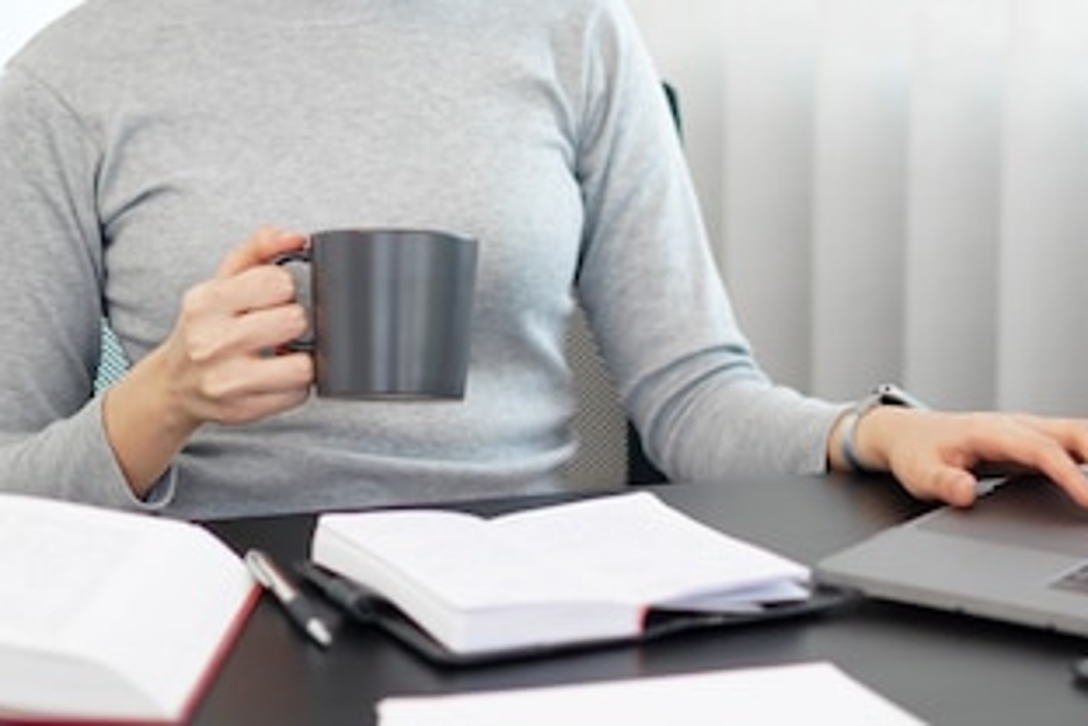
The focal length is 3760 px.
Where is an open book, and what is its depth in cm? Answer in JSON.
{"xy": [552, 570], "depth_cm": 179.1}
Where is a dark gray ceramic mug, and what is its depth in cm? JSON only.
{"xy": [388, 312], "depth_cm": 189.8}
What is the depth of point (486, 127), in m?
2.350
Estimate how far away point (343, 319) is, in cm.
189.9
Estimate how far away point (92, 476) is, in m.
2.079
